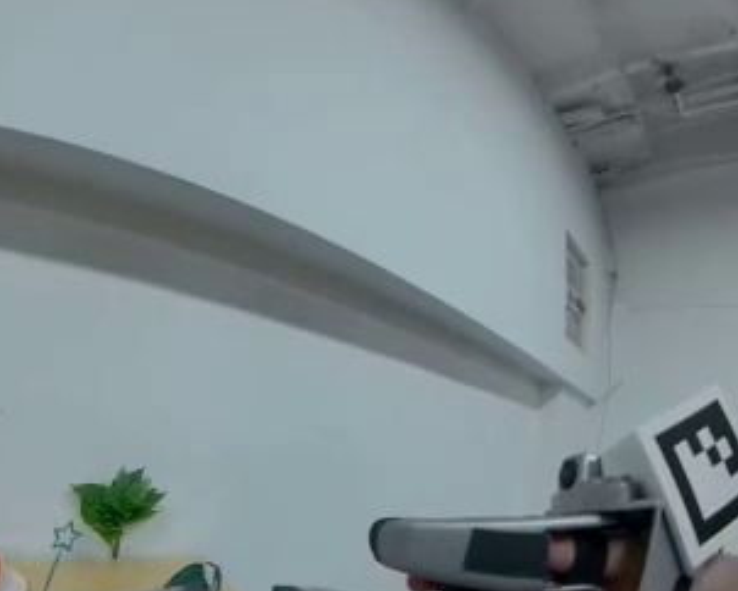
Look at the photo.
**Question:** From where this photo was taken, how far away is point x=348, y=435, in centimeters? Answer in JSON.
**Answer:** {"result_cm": 98.8}

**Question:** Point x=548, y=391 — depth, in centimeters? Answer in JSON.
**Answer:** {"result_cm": 207.1}

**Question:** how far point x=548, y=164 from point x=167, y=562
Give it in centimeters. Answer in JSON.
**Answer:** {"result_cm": 236.9}

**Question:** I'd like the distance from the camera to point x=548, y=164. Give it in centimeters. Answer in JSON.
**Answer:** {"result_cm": 203.1}

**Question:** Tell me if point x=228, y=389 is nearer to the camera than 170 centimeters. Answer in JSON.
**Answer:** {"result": true}

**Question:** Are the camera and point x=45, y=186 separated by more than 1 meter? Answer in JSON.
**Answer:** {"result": false}

